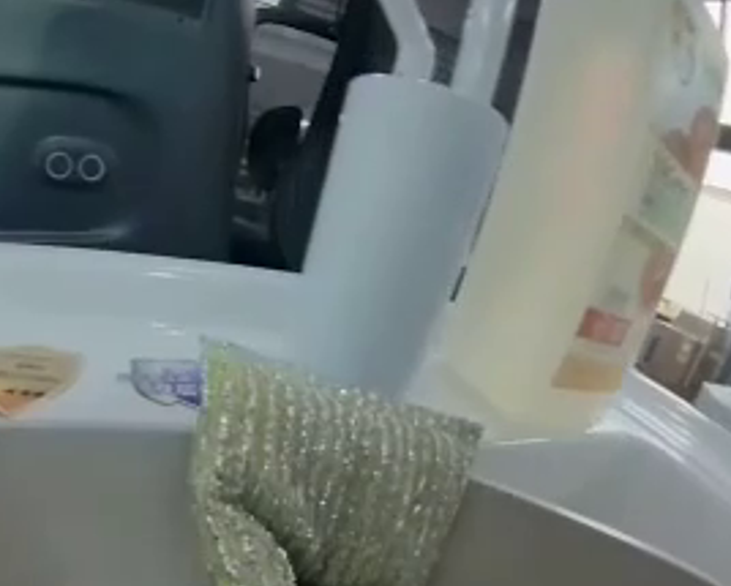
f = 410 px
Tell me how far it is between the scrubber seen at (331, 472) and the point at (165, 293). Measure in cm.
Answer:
11.7 centimetres
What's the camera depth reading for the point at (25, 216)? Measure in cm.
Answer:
25.2 centimetres
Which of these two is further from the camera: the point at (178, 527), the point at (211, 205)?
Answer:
the point at (211, 205)
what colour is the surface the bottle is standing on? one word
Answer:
White
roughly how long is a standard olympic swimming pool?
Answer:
50 metres
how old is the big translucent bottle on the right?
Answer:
Can't tell its age from the photo.
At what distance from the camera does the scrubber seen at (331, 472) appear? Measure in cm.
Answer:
10.3 centimetres
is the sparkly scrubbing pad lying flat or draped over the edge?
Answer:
draped over the edge
